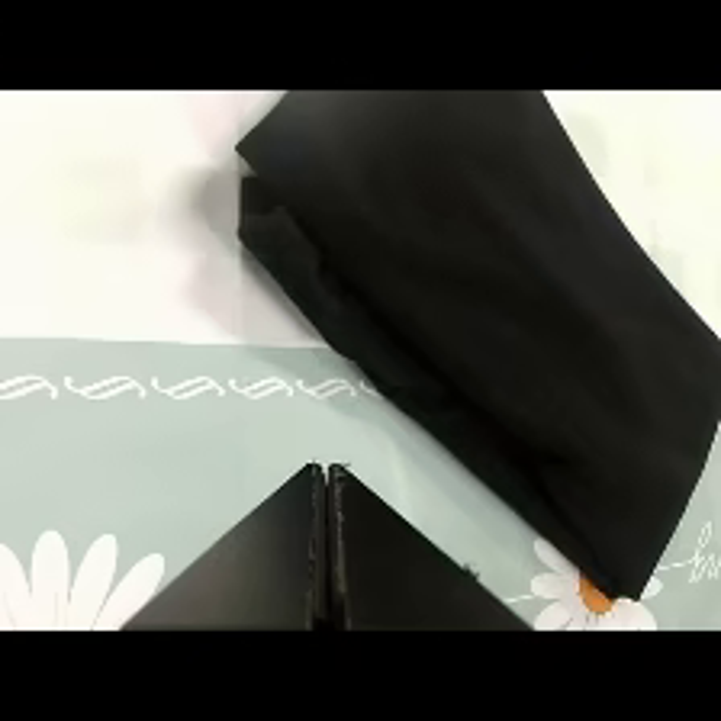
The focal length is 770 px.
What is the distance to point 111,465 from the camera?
0.301 metres

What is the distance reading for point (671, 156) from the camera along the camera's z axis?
1.760 ft

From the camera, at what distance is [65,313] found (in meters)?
0.298

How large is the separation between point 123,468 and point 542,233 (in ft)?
0.780

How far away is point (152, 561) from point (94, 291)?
0.109 m

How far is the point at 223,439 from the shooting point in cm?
32.9

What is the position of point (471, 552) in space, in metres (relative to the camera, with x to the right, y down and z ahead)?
(0.070, 0.092, 0.398)

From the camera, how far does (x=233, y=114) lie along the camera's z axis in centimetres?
35.0

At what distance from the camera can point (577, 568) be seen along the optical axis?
0.441 meters

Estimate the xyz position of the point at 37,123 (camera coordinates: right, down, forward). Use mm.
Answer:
(-116, -97, 300)

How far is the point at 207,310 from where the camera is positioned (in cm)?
33.1

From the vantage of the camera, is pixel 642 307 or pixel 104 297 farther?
pixel 642 307

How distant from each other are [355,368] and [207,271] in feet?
0.281

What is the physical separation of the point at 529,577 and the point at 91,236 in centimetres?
28.4

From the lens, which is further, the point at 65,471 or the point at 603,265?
the point at 603,265

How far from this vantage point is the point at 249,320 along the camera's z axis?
13.46 inches

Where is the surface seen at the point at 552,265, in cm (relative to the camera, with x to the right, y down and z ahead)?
(11.1, -5.5, 39.7)

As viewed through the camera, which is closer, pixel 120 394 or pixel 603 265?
pixel 120 394

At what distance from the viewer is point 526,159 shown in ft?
1.295

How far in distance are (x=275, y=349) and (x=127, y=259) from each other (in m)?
0.076

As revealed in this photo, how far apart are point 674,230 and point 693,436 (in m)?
0.152
